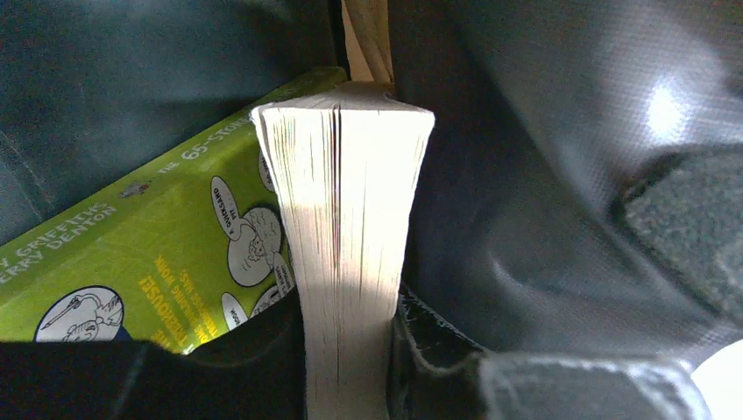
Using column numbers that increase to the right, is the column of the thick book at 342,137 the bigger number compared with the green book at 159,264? yes
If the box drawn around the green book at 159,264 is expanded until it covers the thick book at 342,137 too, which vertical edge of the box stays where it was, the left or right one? left
